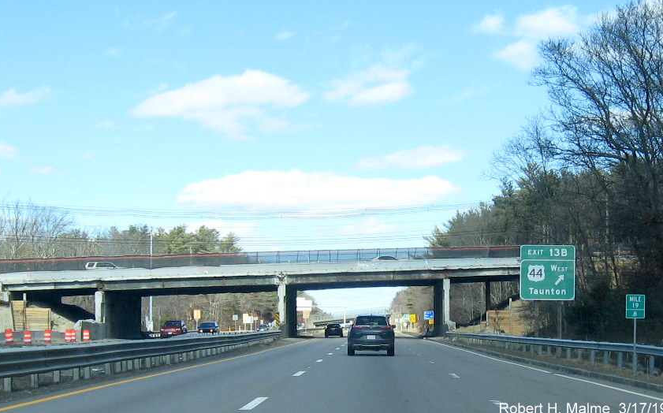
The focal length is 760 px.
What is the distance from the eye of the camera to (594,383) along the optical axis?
61.2ft

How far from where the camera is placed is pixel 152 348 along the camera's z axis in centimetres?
2405

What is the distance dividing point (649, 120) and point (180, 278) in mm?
38229

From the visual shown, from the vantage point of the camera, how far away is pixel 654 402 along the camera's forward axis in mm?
14301

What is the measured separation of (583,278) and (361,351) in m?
23.2

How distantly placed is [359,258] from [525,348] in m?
31.3

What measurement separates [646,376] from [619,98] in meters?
26.1

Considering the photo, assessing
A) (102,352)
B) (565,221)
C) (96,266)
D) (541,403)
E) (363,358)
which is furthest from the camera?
(96,266)

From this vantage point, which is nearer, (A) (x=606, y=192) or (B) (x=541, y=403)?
(B) (x=541, y=403)

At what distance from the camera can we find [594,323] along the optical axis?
45765mm

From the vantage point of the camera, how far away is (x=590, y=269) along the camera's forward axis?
170ft

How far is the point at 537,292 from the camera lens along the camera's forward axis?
3192cm

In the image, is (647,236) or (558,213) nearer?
(647,236)

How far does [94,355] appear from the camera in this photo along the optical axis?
1941 cm

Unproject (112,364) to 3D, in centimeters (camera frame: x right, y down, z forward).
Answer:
(-601, 433, 2085)

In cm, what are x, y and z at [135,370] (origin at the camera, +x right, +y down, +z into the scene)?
(-580, 483, 2247)

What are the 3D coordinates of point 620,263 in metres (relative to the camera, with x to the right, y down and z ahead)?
(19.00, 3.75, 49.71)

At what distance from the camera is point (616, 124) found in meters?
42.3

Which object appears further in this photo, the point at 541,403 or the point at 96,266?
the point at 96,266

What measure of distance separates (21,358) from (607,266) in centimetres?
4062

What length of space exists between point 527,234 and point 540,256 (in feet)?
117

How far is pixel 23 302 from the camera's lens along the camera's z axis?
62387mm

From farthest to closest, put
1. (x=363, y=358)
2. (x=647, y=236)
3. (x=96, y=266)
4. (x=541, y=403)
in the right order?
(x=96, y=266) > (x=647, y=236) > (x=363, y=358) > (x=541, y=403)
